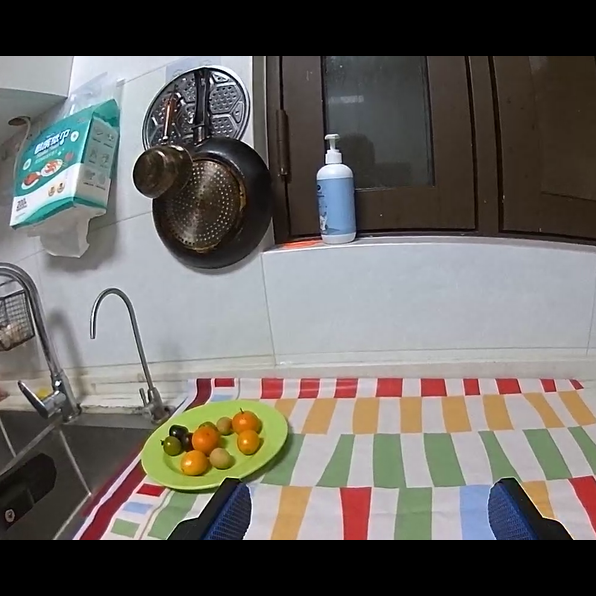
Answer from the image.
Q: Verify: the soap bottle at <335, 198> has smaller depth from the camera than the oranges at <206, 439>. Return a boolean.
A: false
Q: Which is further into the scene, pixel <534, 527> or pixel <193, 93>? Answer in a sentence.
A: Seen from the camera, of pixel <534, 527> and pixel <193, 93> the further one is pixel <193, 93>.
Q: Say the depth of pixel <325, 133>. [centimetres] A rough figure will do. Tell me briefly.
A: Pixel <325, 133> lies at roughly 64 cm from the camera.
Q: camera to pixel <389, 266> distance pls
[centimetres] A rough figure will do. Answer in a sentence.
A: The distance from the camera to pixel <389, 266> comes out to 59 cm.
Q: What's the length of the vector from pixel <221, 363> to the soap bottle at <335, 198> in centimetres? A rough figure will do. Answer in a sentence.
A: From pixel <221, 363> to the soap bottle at <335, 198> it is 37 cm.
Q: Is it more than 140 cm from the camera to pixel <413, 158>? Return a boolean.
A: false
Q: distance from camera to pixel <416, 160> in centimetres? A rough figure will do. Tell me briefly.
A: By my estimate, pixel <416, 160> is 62 cm from the camera.
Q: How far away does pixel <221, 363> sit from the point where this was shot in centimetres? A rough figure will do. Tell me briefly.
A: The depth at pixel <221, 363> is 70 cm.
